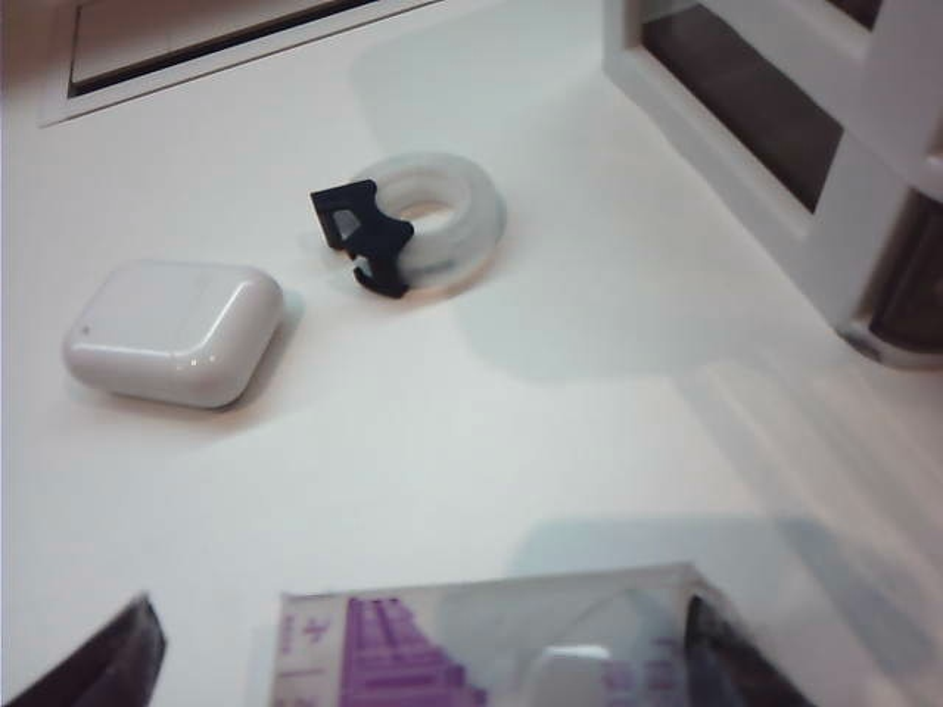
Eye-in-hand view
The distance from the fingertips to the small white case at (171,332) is 12.0 cm.
